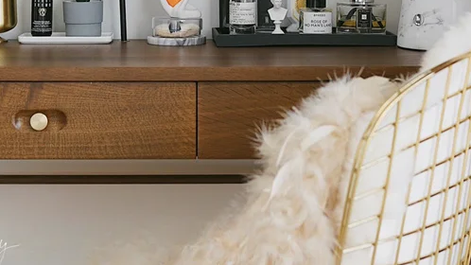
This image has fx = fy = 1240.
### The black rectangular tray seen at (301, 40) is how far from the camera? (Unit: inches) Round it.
Depth: 79 inches.

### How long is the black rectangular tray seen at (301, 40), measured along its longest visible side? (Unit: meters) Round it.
close to 0.30 meters

